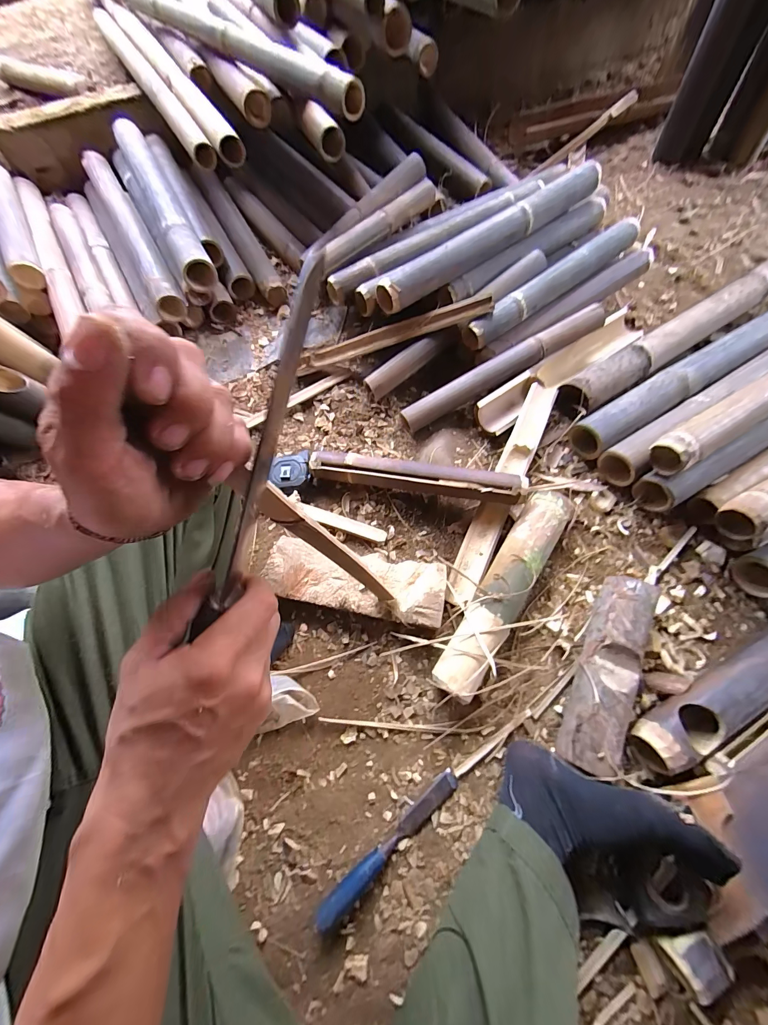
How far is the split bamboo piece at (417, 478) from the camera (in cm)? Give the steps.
Opposite edges: (308, 464), (526, 491)
Real size ≈ 39.7 cm
Size in pixels = √((526 - 308)² + (491 - 464)²) = 220 px
Focal length ≈ 350 px
Distance = focal length · real size / size in pixels = 350 · 39.7 / 220 = 63.2 cm
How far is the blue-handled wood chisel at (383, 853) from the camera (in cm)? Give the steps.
Opposite edges: (454, 774), (315, 930)
Real size ≈ 27.5 cm
Size in pixels = √((454 - 315)² + (930 - 774)²) = 209 px
Distance = focal length · real size / size in pixels = 350 · 27.5 / 209 = 46.1 cm
